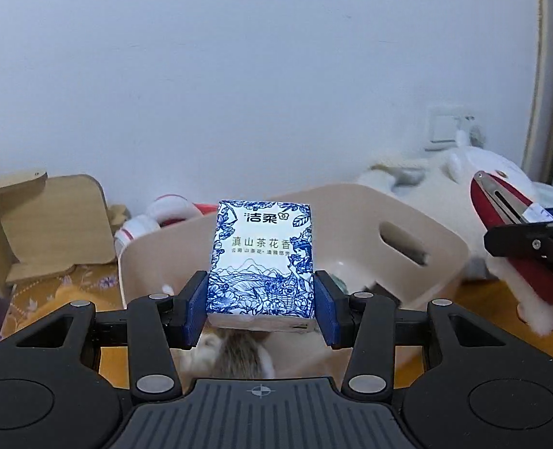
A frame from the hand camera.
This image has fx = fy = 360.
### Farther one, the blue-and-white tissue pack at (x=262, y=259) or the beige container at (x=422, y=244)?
beige container

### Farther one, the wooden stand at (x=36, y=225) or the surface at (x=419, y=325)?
wooden stand at (x=36, y=225)

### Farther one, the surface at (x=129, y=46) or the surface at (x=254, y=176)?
surface at (x=254, y=176)

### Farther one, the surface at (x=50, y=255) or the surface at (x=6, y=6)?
surface at (x=50, y=255)

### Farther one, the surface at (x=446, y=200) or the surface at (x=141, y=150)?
surface at (x=141, y=150)

